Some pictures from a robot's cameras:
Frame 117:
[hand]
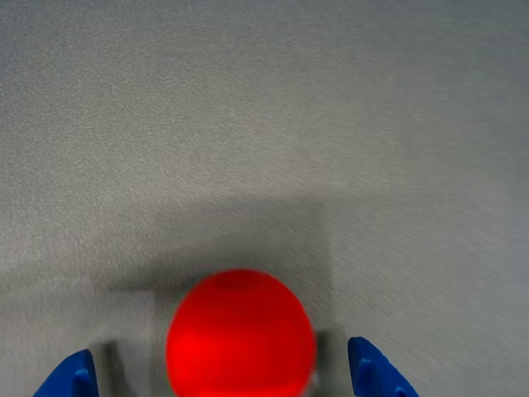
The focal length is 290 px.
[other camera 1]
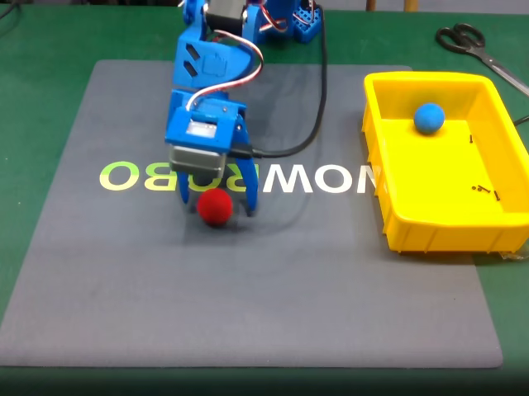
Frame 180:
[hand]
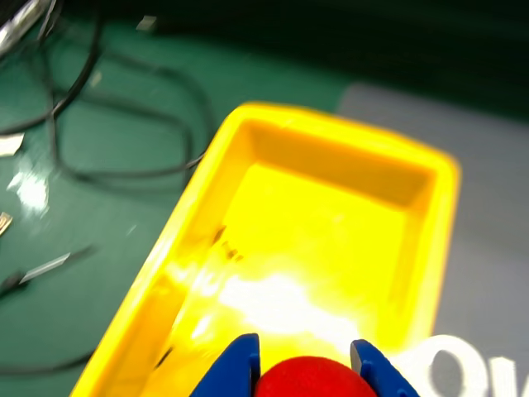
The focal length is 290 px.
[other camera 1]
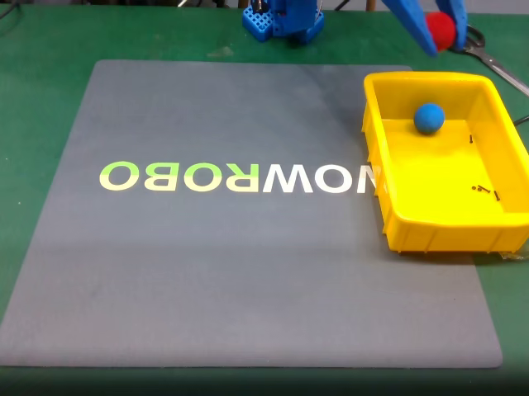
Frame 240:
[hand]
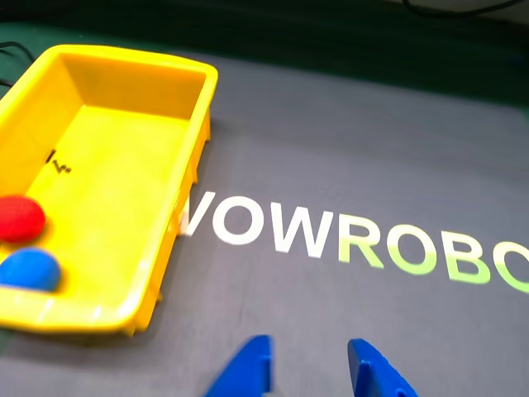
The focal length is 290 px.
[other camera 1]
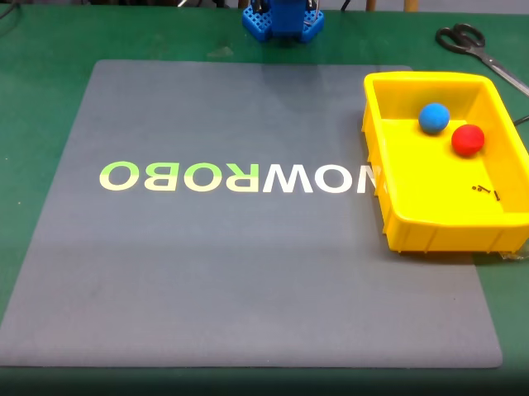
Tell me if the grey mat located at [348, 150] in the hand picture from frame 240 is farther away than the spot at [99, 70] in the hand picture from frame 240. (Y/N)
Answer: Y
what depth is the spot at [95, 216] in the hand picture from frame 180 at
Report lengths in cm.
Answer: Around 26cm
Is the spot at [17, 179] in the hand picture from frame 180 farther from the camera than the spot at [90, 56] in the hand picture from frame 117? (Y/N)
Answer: Y
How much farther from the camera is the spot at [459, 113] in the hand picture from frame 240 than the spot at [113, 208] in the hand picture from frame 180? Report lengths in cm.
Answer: 9cm
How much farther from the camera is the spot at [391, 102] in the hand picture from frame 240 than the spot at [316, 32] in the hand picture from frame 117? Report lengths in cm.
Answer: 21cm
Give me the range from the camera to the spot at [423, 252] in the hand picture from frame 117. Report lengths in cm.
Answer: Around 12cm
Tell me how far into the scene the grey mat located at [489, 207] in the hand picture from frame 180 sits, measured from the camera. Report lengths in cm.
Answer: Around 21cm
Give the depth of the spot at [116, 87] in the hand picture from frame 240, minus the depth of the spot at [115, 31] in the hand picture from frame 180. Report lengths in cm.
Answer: -8cm
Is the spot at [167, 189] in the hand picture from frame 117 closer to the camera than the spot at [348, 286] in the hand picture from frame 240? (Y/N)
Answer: Y
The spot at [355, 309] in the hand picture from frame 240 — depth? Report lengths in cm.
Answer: Around 22cm
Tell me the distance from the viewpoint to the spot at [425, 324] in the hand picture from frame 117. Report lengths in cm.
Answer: Around 11cm
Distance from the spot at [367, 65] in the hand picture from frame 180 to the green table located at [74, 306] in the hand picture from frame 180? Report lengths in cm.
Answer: Around 32cm
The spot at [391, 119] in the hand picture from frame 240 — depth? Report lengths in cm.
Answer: Around 33cm
